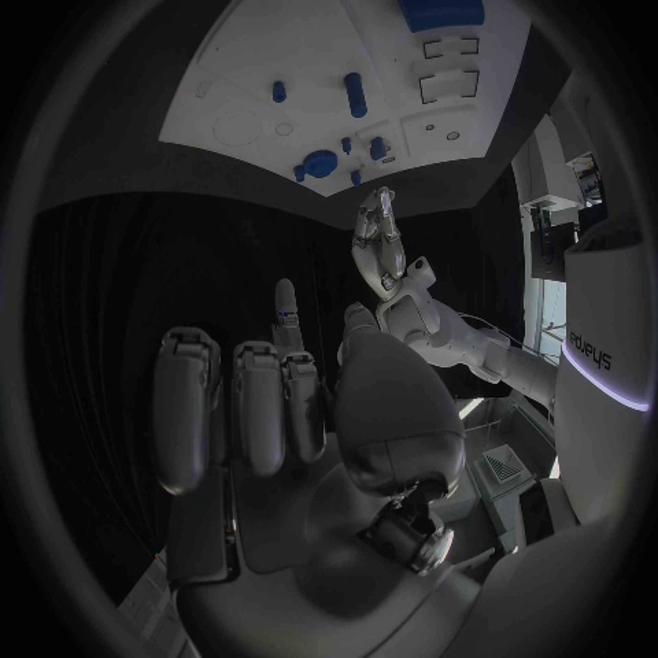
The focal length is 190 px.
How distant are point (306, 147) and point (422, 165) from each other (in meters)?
0.24

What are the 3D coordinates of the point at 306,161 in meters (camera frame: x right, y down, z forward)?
(-0.031, -0.229, 0.265)

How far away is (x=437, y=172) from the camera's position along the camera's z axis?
0.32 m

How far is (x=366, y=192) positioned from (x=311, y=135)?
11.03 inches

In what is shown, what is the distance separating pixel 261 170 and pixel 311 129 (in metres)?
0.13

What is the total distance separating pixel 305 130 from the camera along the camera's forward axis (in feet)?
0.65

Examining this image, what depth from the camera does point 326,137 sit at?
221 mm

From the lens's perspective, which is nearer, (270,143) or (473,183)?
(270,143)

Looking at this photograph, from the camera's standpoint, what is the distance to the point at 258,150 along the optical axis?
21.7 centimetres

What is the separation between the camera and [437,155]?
252 mm

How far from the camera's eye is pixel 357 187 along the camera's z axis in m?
0.41

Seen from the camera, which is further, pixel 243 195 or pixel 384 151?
pixel 243 195

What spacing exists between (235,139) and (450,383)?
4.889 feet

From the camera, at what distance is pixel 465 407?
4.573 feet

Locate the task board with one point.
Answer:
[247,82]

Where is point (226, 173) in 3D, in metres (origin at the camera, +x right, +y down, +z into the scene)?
(-0.172, -0.219, 0.254)

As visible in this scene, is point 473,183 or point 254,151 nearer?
point 254,151

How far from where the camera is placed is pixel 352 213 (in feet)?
2.00
